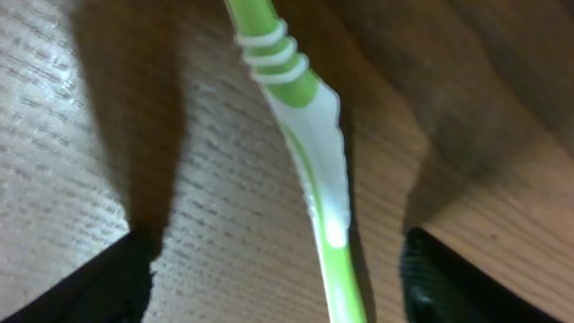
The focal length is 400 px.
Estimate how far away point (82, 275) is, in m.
0.07
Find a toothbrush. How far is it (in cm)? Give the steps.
Position in the image: (304, 100)
Endpoints: (272, 110), (331, 90)
Size in the image = √((331 - 272)² + (110 - 90)²) = 62 px
Physical size ≈ 1.2 cm
Distance from the camera = focal length × physical size / size in the image = 400 × 1.2 / 62 = 7.7 cm
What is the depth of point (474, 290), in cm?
6.4
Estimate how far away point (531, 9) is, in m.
0.07
